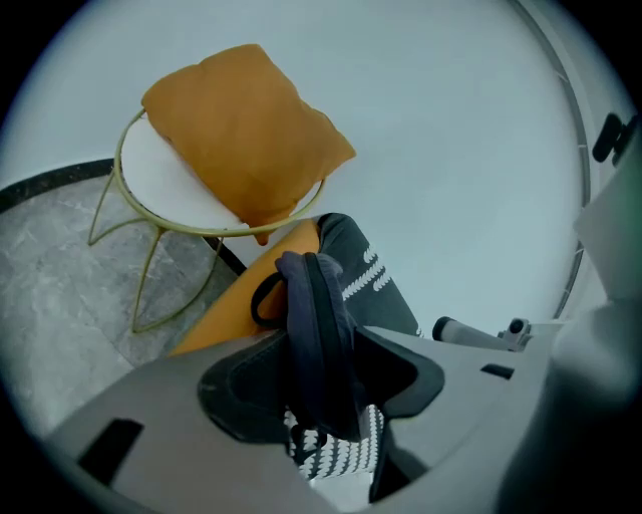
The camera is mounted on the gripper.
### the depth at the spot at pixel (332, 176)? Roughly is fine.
Approximately 488 millimeters.

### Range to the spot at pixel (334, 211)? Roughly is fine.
The depth is 548 millimeters.

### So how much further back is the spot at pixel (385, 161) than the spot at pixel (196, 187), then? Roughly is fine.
Around 195 millimeters, I think.

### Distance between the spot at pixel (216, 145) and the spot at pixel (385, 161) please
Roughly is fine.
~498 millimeters

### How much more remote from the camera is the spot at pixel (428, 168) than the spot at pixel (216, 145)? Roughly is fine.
Roughly 214 millimeters farther from the camera.

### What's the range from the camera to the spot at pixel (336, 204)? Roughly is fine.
Its depth is about 534 millimeters.

